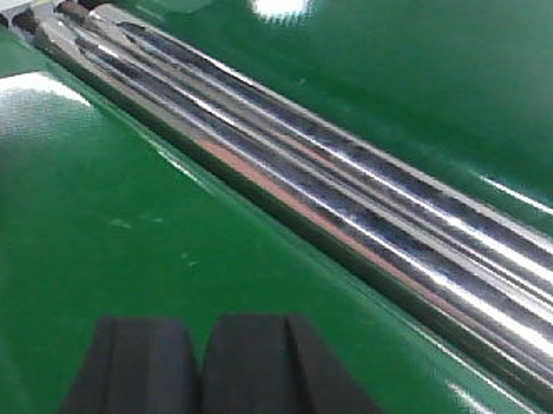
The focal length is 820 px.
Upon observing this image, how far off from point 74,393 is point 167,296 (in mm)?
230

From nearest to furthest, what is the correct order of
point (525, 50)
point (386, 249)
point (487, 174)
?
point (386, 249)
point (487, 174)
point (525, 50)

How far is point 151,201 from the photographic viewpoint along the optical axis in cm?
37.7

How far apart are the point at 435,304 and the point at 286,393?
0.780 ft

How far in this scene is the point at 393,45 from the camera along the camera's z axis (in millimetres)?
525

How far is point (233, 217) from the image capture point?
36.9 centimetres

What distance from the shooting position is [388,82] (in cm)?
48.7

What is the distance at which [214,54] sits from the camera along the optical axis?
1.699 ft

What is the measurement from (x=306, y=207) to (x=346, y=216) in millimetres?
19

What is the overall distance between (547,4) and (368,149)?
23.2 centimetres

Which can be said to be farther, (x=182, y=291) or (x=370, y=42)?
(x=370, y=42)

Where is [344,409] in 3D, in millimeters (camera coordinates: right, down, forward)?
(7, 22, 94)

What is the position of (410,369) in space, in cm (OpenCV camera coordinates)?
(4.6, 5.7, 30.1)

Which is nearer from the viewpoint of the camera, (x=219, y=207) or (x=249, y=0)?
(x=219, y=207)

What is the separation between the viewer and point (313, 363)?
0.337 feet

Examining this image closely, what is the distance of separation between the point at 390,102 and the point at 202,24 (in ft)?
0.514

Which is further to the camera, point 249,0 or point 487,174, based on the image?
point 249,0

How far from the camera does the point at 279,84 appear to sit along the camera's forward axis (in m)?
0.487

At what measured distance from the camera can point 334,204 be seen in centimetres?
38.6

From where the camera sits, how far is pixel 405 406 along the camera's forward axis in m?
0.287

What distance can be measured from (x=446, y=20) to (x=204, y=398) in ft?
1.624

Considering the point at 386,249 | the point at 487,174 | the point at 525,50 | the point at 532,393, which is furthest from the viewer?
the point at 525,50

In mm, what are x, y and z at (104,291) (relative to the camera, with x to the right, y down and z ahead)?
(-68, 34, 326)
